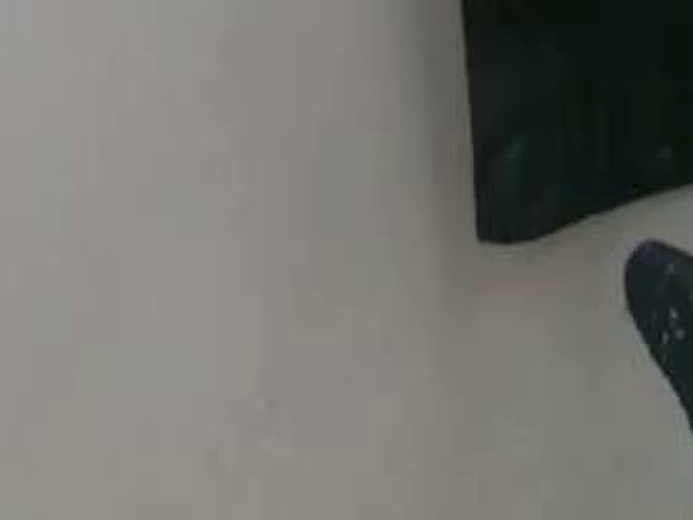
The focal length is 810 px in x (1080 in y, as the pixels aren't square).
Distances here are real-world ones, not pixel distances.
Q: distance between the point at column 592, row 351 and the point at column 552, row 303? 4 centimeters
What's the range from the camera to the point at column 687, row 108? 51 centimeters
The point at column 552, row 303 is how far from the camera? 53 centimeters
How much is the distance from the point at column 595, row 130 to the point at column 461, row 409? 15 centimeters
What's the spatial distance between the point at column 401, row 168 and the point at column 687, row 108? 17 centimeters
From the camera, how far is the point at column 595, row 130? 50 centimeters
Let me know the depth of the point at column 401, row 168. 49 centimeters
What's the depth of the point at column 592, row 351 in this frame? 55 centimeters
